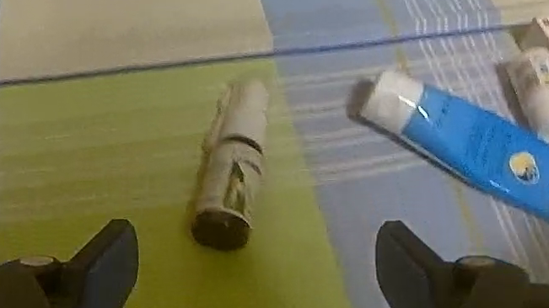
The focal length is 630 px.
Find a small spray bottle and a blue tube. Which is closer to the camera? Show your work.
Small spray bottle: pixel (230, 166), depth ≈ 26.5 cm
Blue tube: pixel (486, 153), depth ≈ 29.2 cm
Depths: 26.5 < 29.2
Closer to the camera: small spray bottle
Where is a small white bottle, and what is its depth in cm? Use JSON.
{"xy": [538, 86], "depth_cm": 31.0}
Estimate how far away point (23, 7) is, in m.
0.33
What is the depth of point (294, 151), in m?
0.30
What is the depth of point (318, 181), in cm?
29.1
